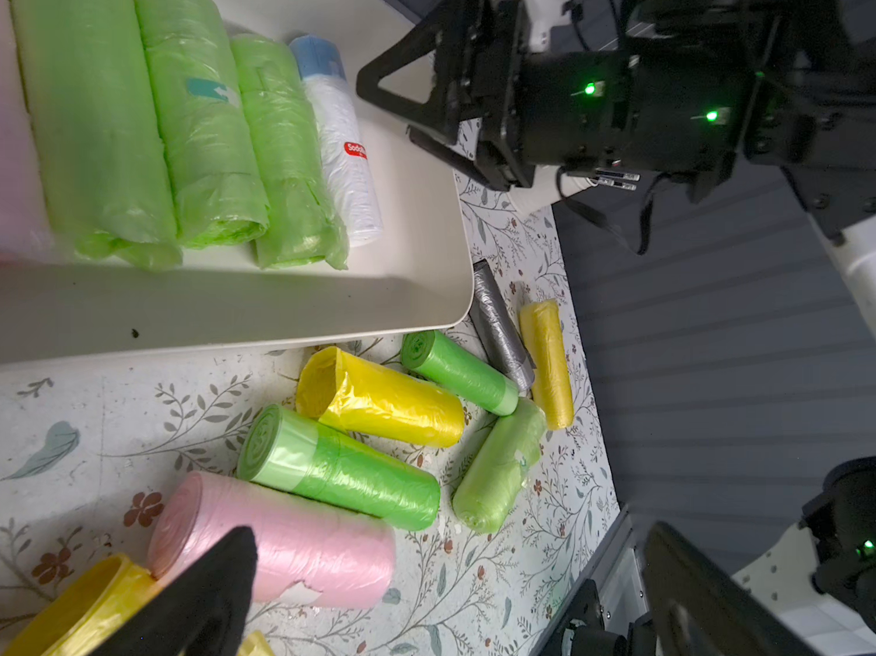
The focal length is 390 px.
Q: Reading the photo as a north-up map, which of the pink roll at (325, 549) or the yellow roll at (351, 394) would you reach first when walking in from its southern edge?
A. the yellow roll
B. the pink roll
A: B
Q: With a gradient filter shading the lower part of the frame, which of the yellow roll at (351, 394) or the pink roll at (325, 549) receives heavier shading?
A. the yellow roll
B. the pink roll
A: B
